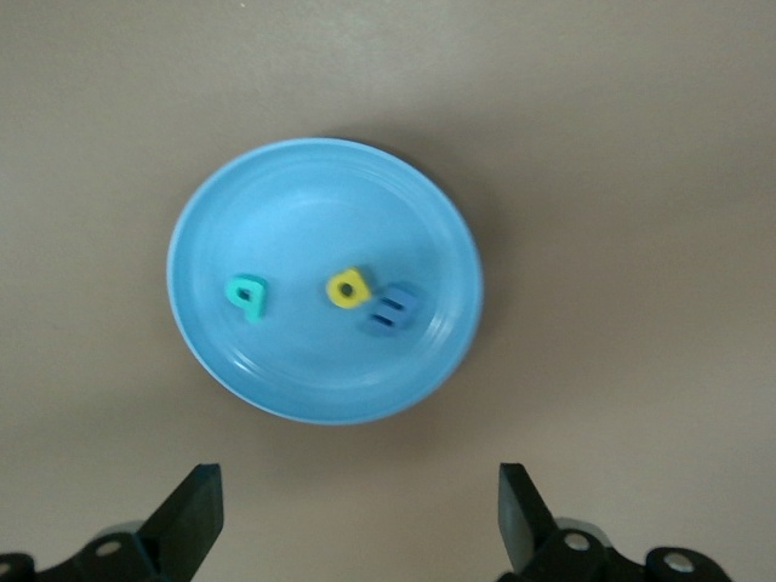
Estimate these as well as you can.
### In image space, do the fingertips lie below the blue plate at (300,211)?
Yes.

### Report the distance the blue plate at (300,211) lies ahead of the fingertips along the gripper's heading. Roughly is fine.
Approx. 14 cm.

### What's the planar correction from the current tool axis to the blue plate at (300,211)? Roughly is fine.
It's 5 cm left and 10 cm up.

